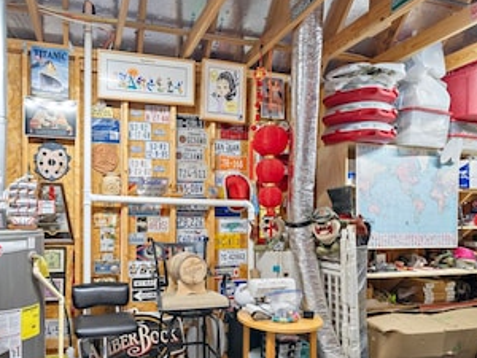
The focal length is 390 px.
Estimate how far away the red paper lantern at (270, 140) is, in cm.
316.4
